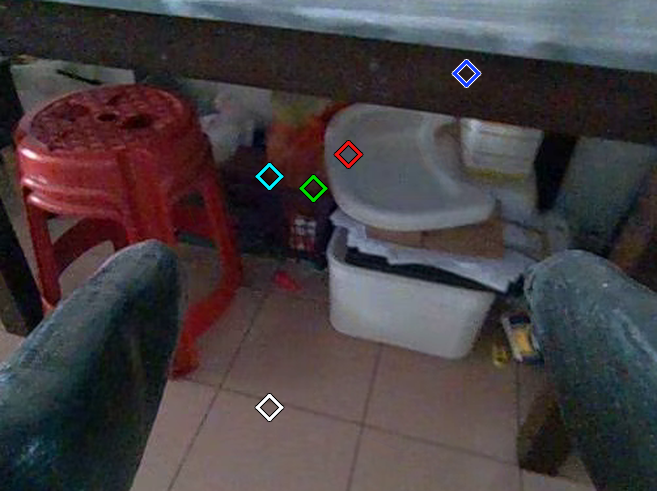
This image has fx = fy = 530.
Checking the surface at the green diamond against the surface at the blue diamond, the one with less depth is the surface at the blue diamond.
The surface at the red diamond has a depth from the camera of 1.107 meters.
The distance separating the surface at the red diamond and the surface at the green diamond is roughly 0.125 meters.
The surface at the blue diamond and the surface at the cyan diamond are 0.746 meters apart.
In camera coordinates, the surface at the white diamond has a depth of 0.970 meters.
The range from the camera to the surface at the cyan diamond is 1.197 meters.
